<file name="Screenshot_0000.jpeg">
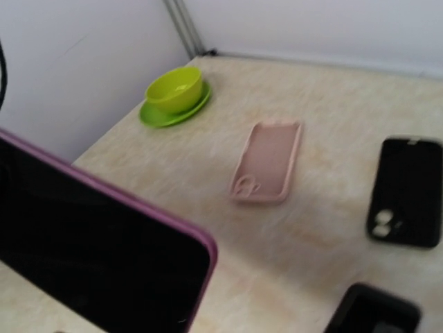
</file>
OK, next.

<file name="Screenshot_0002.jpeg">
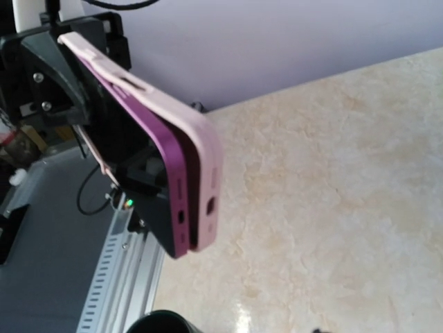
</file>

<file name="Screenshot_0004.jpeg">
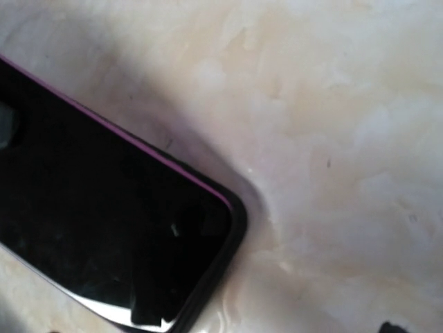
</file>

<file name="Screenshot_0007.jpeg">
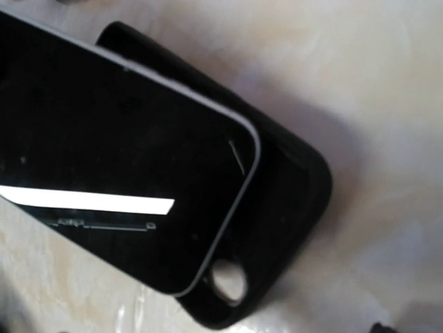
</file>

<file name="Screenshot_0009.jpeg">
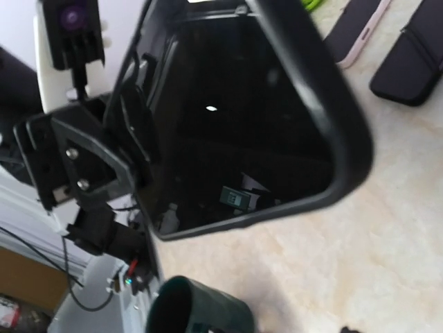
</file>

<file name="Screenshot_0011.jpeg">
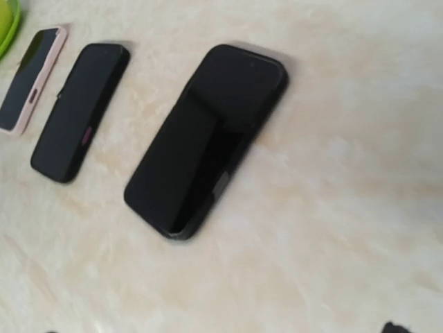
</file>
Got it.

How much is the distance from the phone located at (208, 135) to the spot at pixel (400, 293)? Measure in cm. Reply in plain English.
Approximately 16.5 cm.
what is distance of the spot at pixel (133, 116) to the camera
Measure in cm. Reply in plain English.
It's about 31.5 cm away.
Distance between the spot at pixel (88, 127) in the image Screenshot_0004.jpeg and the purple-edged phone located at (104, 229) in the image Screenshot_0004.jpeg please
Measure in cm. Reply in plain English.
approx 4.1 cm
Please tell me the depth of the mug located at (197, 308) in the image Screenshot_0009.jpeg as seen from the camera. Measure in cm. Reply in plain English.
About 30.5 cm.
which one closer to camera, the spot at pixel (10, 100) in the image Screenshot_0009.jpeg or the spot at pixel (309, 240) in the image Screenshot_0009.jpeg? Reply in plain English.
The closer one is the spot at pixel (10, 100) in the image Screenshot_0009.jpeg.
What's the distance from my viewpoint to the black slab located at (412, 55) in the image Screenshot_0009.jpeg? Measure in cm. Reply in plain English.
Roughly 33.0 cm from the viewpoint.
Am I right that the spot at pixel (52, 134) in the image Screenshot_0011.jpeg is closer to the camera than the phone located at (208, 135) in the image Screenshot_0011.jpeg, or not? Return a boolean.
false
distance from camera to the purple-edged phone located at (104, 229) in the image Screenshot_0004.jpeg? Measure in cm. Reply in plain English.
13.6 cm or so.
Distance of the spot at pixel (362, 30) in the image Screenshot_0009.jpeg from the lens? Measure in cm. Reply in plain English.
Approximately 41.6 cm.
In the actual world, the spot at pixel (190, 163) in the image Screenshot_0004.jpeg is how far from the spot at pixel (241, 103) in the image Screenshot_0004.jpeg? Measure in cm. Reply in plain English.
~3.5 cm
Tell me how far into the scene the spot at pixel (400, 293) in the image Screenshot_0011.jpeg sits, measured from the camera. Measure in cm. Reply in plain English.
Around 18.2 cm.
